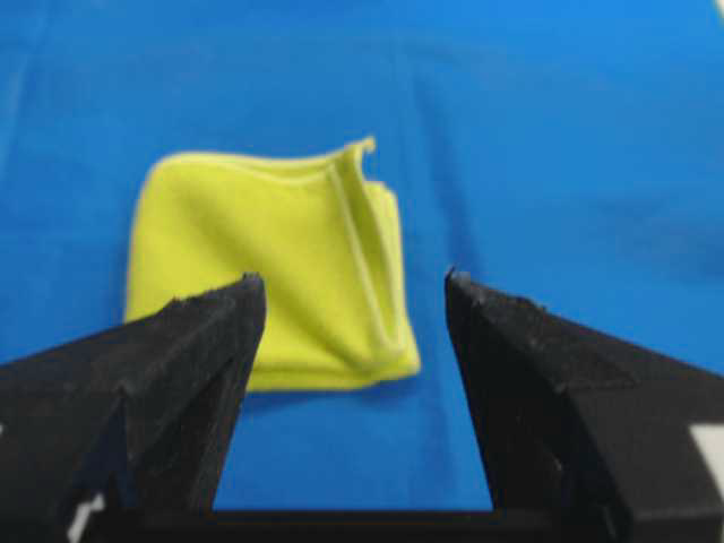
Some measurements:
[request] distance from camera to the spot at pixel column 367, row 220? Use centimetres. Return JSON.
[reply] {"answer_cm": 40.4}
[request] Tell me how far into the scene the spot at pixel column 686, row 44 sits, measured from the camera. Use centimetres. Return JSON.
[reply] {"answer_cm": 52.8}
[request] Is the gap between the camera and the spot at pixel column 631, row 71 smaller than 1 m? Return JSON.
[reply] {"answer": true}
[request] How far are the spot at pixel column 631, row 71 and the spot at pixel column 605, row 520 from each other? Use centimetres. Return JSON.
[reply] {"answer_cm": 48.9}
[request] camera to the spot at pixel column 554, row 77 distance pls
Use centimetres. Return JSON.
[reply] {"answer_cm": 50.8}
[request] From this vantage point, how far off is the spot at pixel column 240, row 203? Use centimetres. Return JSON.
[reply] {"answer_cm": 42.0}
